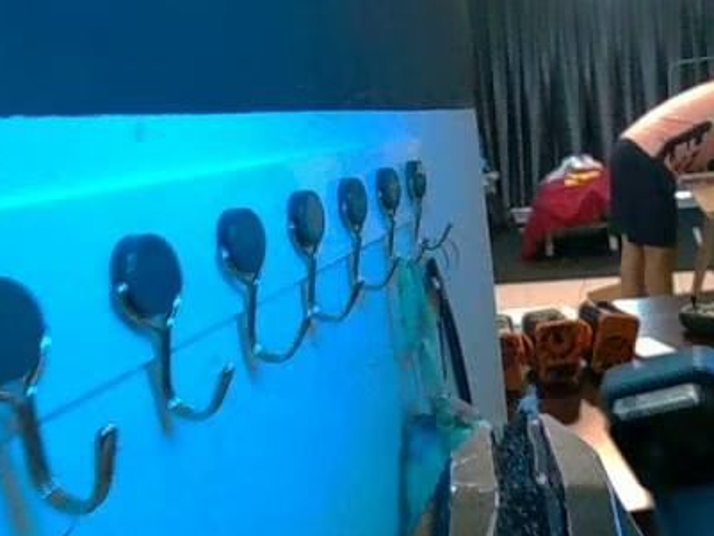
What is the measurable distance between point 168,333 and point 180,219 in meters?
0.031

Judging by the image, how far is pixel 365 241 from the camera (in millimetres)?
301

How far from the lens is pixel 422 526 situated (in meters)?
0.084

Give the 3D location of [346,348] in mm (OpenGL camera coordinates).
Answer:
(-4, -31, -274)

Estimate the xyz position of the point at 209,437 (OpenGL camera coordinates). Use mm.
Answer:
(-38, -44, -186)

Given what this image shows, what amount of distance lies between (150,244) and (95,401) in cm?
3.8

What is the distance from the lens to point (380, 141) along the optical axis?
329 millimetres

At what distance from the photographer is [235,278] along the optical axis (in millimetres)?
203

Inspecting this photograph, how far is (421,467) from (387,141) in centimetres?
14.8

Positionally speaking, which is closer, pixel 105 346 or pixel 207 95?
pixel 105 346

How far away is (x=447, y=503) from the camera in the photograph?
3.41 inches

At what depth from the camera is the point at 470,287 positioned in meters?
0.452

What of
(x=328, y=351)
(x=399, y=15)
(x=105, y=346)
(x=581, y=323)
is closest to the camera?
(x=105, y=346)

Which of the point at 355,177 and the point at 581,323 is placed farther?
the point at 581,323

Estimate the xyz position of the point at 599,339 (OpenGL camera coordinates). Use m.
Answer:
(0.313, -0.092, -0.913)

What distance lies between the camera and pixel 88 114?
0.536 ft

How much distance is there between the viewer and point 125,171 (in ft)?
0.561

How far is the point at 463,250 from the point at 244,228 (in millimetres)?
261

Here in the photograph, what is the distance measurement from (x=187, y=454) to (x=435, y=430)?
160 mm

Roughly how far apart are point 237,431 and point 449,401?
0.146 metres

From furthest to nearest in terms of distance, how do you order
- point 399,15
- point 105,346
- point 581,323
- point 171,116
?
point 581,323
point 399,15
point 171,116
point 105,346

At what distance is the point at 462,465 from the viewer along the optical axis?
3.69 inches

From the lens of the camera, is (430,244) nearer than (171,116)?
No
